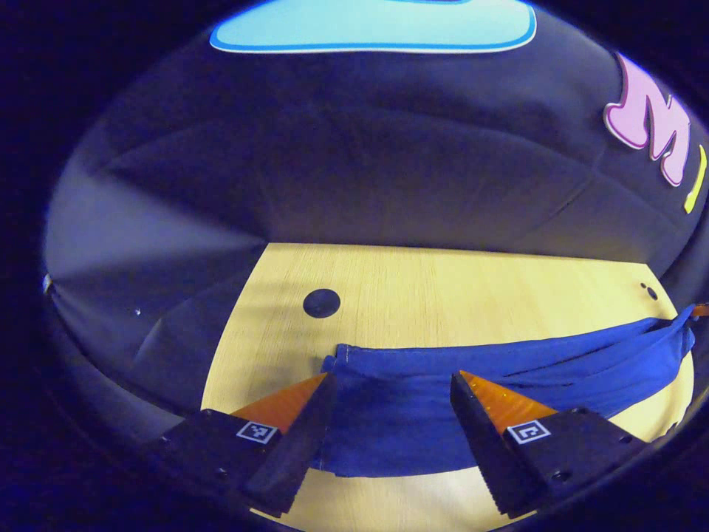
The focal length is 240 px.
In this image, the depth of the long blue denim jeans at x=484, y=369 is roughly 20 centimetres.
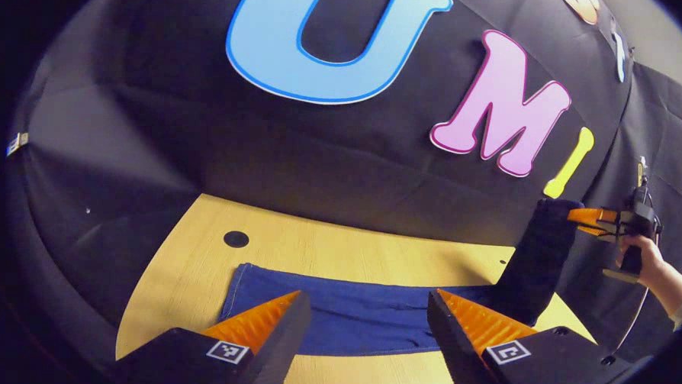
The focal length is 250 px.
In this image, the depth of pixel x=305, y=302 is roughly 14 centimetres.
